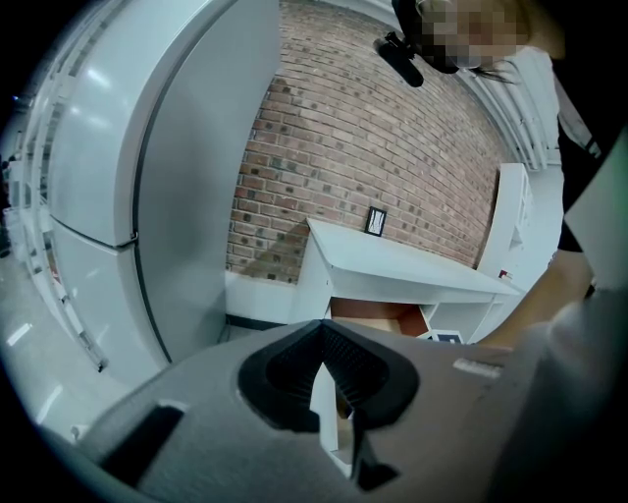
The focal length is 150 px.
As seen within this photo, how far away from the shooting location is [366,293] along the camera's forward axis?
26.9 centimetres

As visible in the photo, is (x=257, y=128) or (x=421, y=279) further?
(x=257, y=128)

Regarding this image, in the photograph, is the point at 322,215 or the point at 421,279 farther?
the point at 322,215

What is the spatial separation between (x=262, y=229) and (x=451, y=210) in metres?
1.34

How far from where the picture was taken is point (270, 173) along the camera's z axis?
2.167 feet

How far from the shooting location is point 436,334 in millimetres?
158

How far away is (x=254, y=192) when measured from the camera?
67.3 cm

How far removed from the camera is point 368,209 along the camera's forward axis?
0.79 metres

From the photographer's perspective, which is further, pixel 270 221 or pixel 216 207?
pixel 270 221

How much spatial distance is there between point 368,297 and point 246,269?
707 mm

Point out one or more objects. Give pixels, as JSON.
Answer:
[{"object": "desk", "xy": [392, 260]}, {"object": "tall grey cabinet", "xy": [148, 196]}]

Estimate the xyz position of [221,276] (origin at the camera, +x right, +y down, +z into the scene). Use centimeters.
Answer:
(-49.9, 14.7, 67.2)

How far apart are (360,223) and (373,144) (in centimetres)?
44.8

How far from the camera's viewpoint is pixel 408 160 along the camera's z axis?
0.75 meters

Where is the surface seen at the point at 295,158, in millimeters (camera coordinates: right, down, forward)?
(-114, -437, 660)

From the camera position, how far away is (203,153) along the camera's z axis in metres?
0.30

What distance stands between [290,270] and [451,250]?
50.99 inches

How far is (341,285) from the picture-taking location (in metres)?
0.26
